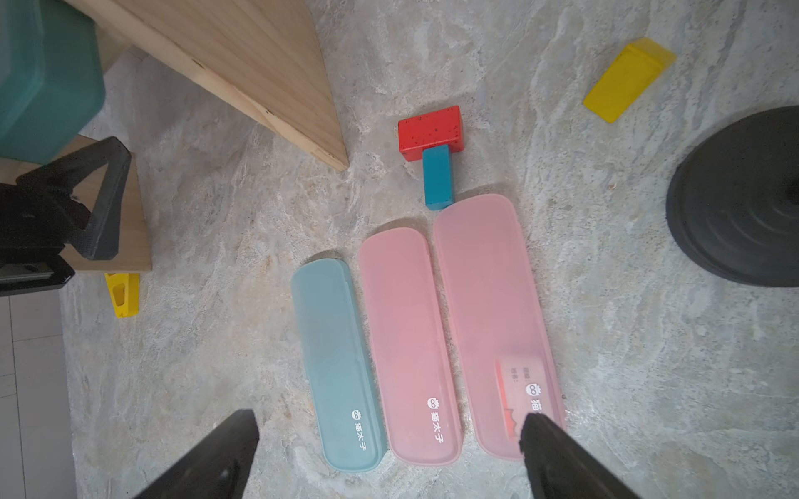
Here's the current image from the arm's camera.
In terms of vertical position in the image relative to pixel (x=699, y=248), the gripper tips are further down.
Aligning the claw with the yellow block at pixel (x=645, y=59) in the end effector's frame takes 7.2 inches to the right and 4.7 inches up.
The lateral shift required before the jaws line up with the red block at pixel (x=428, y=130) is 1.4 inches to the right.
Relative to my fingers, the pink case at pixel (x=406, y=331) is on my right.
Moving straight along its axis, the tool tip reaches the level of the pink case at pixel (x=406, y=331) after 6.7 inches.
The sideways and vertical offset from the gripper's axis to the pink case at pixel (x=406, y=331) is 0.6 inches to the right and 4.1 inches down.
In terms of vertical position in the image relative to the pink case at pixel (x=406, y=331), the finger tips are further down.
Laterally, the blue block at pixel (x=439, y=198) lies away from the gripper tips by 1.8 inches to the right.
